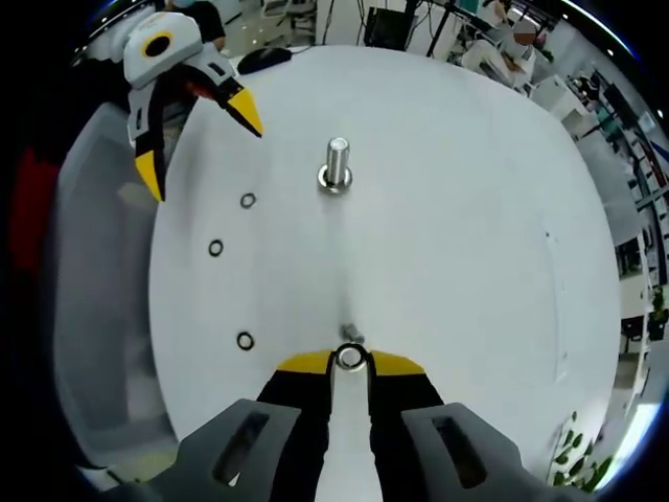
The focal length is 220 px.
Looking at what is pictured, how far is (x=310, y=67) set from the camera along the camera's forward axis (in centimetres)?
29.4

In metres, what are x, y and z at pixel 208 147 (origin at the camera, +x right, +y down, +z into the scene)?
(-0.183, -0.147, 0.237)

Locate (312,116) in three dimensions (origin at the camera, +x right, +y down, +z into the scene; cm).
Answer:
(-4.1, -18.9, 25.8)

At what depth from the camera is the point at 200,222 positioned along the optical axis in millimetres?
212

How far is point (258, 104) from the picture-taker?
261 millimetres

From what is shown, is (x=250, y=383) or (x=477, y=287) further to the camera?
(x=477, y=287)

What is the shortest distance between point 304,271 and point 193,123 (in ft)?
1.002

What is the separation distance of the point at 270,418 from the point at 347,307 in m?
0.157

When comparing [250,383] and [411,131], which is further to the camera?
[411,131]

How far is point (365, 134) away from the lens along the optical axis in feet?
0.839

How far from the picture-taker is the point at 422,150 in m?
0.258

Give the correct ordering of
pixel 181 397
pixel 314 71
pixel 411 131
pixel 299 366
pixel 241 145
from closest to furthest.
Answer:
pixel 299 366
pixel 181 397
pixel 241 145
pixel 411 131
pixel 314 71

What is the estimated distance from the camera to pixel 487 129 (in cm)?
29.3

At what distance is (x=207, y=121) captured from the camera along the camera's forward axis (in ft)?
0.819

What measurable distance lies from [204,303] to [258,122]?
0.182 m

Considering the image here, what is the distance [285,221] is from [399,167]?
14.7 centimetres

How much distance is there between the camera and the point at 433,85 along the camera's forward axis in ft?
1.015

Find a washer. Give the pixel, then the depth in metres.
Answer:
(351,359), 0.126 metres
